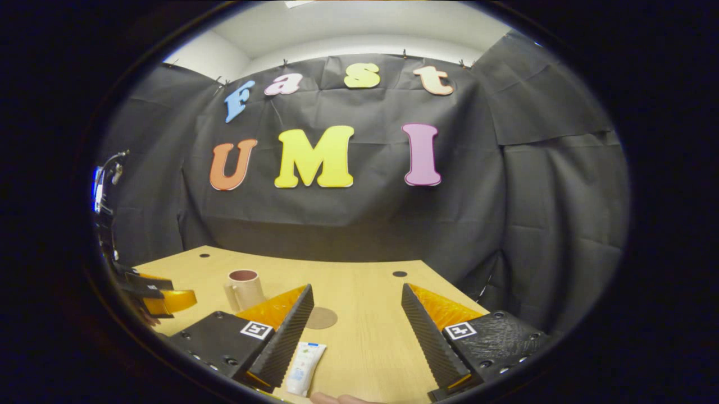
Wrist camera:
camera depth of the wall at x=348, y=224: 0.67 metres.
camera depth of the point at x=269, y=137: 0.73 metres.
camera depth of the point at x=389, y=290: 0.44 metres.
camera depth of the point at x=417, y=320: 0.09 metres.
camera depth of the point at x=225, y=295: 0.32 metres.
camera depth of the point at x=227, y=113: 0.78 metres.
